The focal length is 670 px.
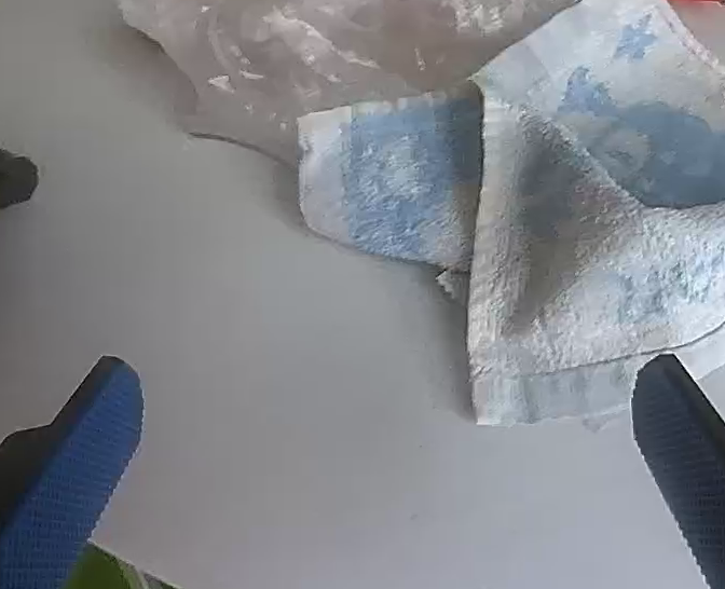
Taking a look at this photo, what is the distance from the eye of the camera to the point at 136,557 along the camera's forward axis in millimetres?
183

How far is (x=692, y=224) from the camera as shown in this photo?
0.155m

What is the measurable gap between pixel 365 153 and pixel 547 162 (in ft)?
0.196

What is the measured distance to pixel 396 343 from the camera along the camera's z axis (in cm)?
20.2

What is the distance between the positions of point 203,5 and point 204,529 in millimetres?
177

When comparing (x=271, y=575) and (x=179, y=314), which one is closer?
(x=271, y=575)

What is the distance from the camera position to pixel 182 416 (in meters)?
0.202

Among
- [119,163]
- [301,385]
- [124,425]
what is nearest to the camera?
[124,425]

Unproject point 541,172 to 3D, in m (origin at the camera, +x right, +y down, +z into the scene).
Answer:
(0.052, -0.035, 0.186)

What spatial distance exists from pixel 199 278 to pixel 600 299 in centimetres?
13.2

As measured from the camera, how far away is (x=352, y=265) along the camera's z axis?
8.57 inches

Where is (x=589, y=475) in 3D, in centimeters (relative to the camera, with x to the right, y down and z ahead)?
(6.2, 5.2, 17.4)

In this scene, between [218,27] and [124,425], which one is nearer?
[124,425]

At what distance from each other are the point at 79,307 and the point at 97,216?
4.0cm

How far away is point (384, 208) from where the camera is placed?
207 millimetres

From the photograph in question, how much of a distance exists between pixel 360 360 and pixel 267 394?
0.100ft

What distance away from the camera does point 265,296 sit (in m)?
0.217

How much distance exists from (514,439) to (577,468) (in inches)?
0.79

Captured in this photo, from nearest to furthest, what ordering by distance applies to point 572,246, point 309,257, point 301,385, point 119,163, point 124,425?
point 124,425
point 572,246
point 301,385
point 309,257
point 119,163

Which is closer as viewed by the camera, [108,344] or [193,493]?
[193,493]

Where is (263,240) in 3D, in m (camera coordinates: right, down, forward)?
(-0.034, -0.018, 0.228)

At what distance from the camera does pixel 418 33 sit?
21.0 cm

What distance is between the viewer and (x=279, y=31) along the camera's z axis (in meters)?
0.212
